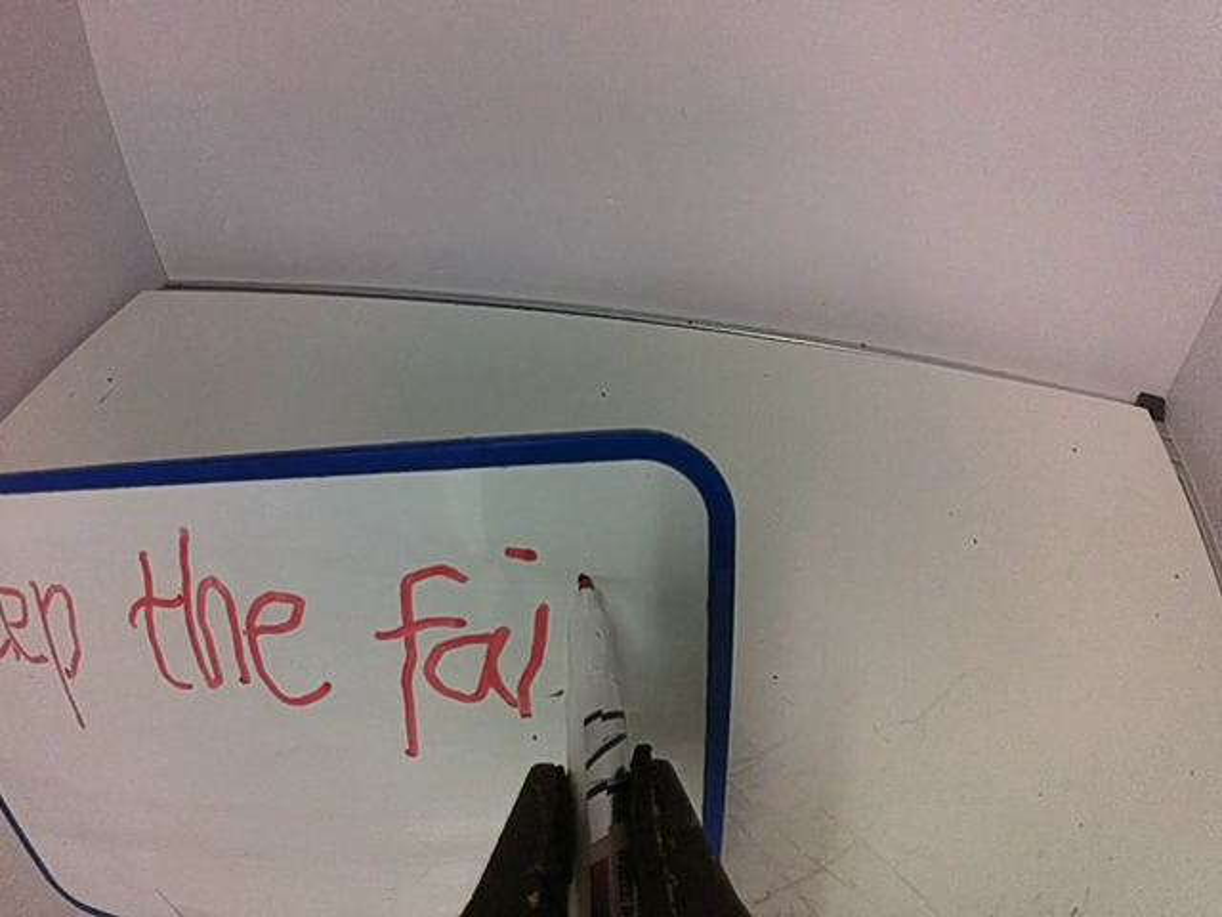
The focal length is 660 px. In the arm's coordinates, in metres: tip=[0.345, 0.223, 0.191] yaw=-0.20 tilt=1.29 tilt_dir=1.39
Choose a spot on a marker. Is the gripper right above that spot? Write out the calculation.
Marker: at (600, 759)
Spot straight below the gripper: (610, 792)
Gap right in the picture ≈ -0.001 m
Gap up in the picture ≈ 0.001 m
Picture right, in the arm's axes = (cos(yaw), sin(yaw)) = (cos(-0.20), sin(-0.20)) = (0.980, -0.199)
Picture up, in the arm's axes = (-sin(yaw), cos(yaw)) = (0.199, 0.980)
Move = gap right × picture right + gap up × picture up = -0.001 × (0.980, -0.199) + 0.001 × (0.199, 0.980) = (-0.001, 0.001) m
New position = tip + move = (0.345, 0.223) + (-0.001, 0.001) = (0.344, 0.224) m
Distance to move = √((-0.001)² + 0.001²) = 0.001 m
Lined up (within 0.02 m)? 0.001 < 0.02, so yes
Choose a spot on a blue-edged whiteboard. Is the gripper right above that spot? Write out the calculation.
Blue-edged whiteboard: at (302, 736)
Spot straight below the gripper: (610, 792)
Gap right in the picture ≈ -0.086 m
Gap up in the picture ≈ 0.031 m
Picture right, in the arm's axes = (cos(yaw), sin(yaw)) = (cos(-0.20), sin(-0.20)) = (0.980, -0.199)
Picture up, in the arm's axes = (-sin(yaw), cos(yaw)) = (0.199, 0.980)
Move = gap right × picture right + gap up × picture up = -0.086 × (0.980, -0.199) + 0.031 × (0.199, 0.980) = (-0.078, 0.047) m
New position = tip + move = (0.345, 0.223) + (-0.078, 0.047) = (0.267, 0.270) m
Distance to move = √((-0.078)² + 0.047²) = 0.091 m
Lined up (within 0.02 m)? 0.091 ≥ 0.02, so no
